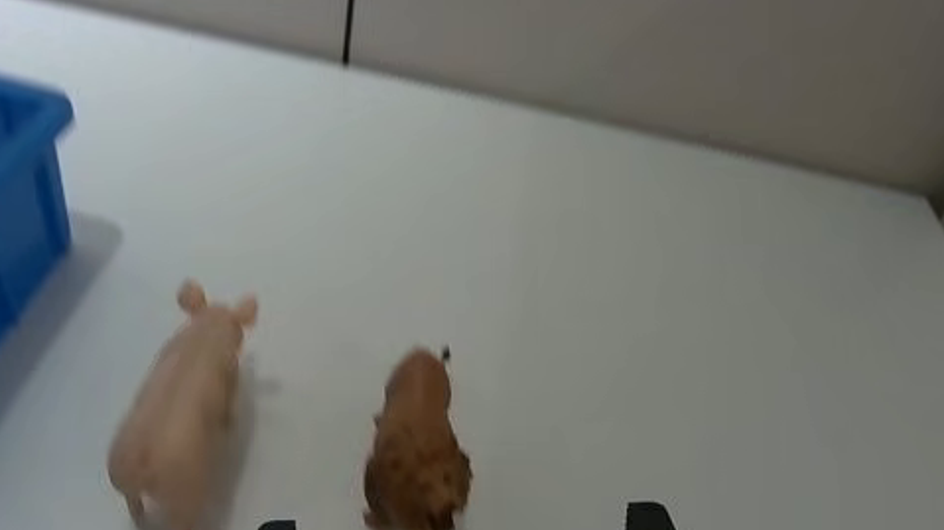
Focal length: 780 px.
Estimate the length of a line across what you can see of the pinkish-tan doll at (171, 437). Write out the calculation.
True span ≈ 8.8 cm
Edges: (153, 529), (202, 288)
Span in pixels = √((202 - 153)² + (529 - 288)²) = 246 px
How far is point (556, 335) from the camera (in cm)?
36.6
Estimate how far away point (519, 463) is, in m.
0.311
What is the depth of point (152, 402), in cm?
24.8
